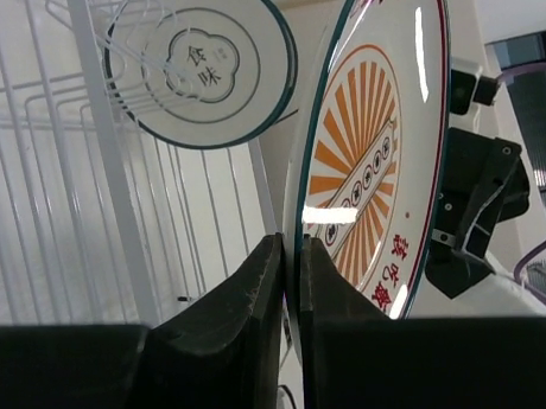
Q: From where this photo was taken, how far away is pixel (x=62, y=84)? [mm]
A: 397
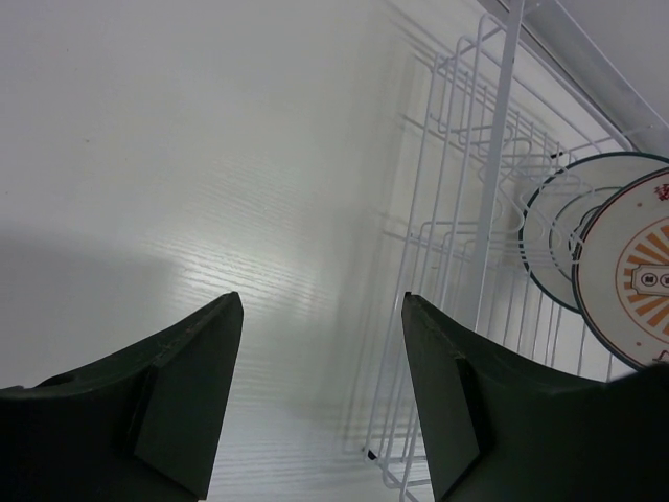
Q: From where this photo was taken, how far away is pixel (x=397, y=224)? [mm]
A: 377
